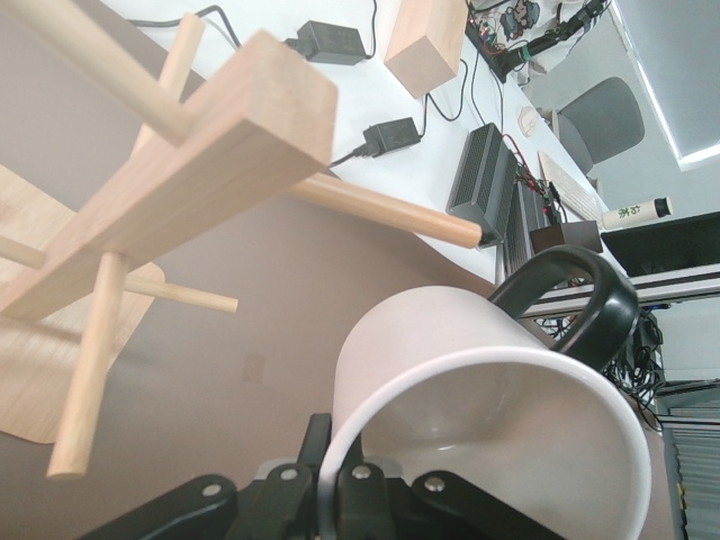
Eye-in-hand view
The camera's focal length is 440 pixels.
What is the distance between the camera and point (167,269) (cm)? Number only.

41.1

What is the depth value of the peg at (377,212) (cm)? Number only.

14.2

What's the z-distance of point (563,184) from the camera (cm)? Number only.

130.9

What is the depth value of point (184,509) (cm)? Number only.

10.2

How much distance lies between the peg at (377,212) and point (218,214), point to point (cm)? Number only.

5.0

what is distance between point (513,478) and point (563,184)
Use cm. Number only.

131.1

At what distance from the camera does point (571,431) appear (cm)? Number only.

15.0

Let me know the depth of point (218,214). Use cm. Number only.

13.4

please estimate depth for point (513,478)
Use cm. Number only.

17.0

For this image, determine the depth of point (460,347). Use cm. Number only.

11.1

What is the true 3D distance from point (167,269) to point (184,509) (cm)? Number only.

34.6

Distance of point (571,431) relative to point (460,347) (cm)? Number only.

7.2

